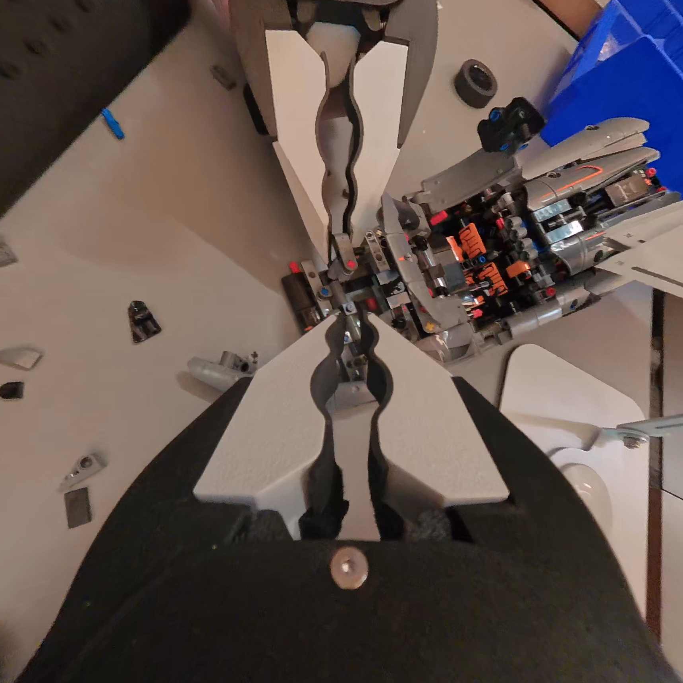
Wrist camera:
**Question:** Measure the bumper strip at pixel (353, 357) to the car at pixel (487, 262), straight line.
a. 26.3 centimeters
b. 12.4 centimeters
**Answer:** b.

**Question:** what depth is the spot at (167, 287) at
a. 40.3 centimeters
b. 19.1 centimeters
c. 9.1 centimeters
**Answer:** b.

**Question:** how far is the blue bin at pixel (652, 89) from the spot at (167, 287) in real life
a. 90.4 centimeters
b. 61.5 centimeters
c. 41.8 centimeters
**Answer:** c.

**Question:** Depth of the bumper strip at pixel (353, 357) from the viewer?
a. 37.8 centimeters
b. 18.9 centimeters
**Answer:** b.

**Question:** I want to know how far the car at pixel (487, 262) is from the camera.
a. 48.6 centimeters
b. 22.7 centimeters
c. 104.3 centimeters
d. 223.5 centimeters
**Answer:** b.

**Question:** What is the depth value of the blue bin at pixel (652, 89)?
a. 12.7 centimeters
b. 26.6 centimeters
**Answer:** b.

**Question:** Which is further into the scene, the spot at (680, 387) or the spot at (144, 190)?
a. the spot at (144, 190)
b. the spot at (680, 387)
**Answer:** b.

